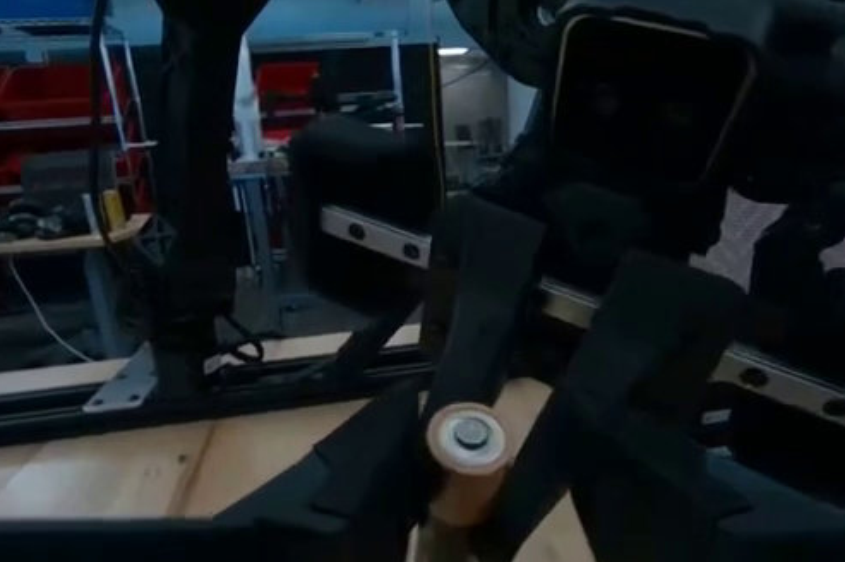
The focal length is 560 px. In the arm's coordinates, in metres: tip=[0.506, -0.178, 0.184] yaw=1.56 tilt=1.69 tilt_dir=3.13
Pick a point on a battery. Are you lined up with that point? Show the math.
Battery: at (458, 482)
Going straight down, the gripper lands: below the image
Error right in the image ~ -0.006 m
Error up in the image ~ -0.023 m (measured in the arm's xy plane; from this camera angle, the point appears above the landing spot)
Image right, in the arm's axes = (cos(yaw), sin(yaw)) = (cos(1.56), sin(1.56)) = (0.011, 1.000)
Image up, in the arm's axes = (-sin(yaw), cos(yaw)) = (-1.000, 0.011)
Move = error right * image right + error up * image up = -0.006 * (0.011, 1.000) + (-0.023) * (-1.000, 0.011) = (0.023, -0.006) m
New position = tip + move = (0.506, -0.178) + (0.023, -0.006) = (0.529, -0.184) m
Length of the move = sqrt(0.023**2 + (-0.006)**2) = 0.024 m
Lined up (within 0.02 m)? 0.024 >= 0.02, so no
